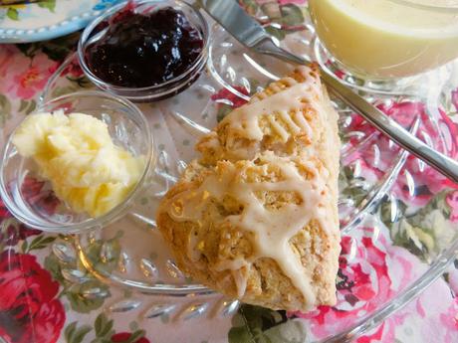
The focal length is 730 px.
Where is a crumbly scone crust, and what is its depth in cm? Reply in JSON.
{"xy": [251, 169], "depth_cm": 27.6}
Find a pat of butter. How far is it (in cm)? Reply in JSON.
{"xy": [79, 160], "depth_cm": 31.0}
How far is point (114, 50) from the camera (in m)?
0.363
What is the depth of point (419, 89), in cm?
36.7
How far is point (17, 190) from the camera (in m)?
0.338
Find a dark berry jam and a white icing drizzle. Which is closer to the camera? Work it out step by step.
Dark berry jam: at (144, 48), depth ≈ 35.6 cm
White icing drizzle: at (244, 191), depth ≈ 27.2 cm
Compare the depths: 27.2 < 35.6
Answer: white icing drizzle
